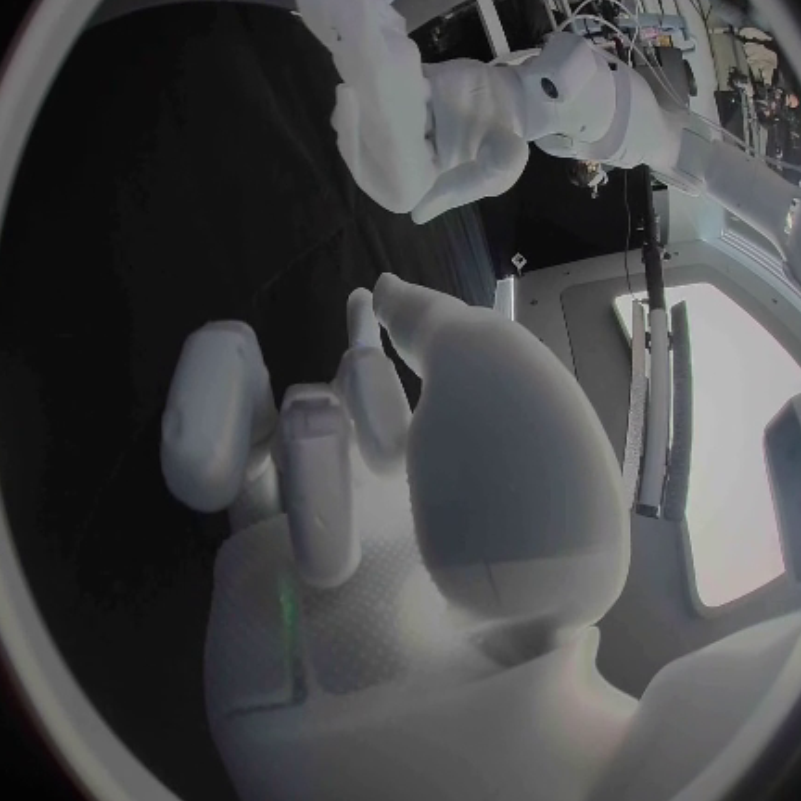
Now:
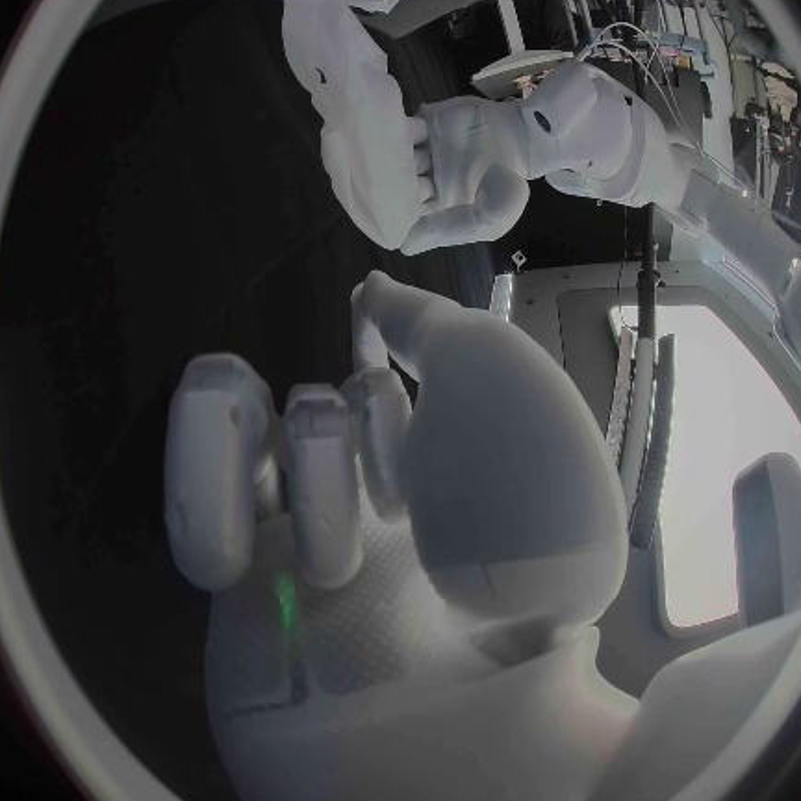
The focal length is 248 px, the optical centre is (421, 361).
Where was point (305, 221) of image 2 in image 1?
[306, 232]
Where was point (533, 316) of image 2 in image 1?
[537, 315]
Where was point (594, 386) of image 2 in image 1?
[605, 379]
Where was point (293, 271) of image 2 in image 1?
[298, 282]
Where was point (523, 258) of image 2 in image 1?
[523, 260]
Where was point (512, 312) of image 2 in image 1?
[516, 314]
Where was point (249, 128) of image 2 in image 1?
[247, 144]
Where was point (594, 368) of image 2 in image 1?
[603, 361]
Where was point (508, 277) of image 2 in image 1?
[510, 280]
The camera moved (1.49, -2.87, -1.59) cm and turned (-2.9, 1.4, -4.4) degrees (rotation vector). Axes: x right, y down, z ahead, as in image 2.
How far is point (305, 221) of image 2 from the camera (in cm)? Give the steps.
Match in image 1: (306, 232)
Lens distortion: too large to triangulate
Estimated depth ~ 58.6 cm
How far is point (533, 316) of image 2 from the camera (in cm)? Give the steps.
Match in image 1: (537, 315)
Lens distortion: too large to triangulate
Estimated depth ~ 234.1 cm
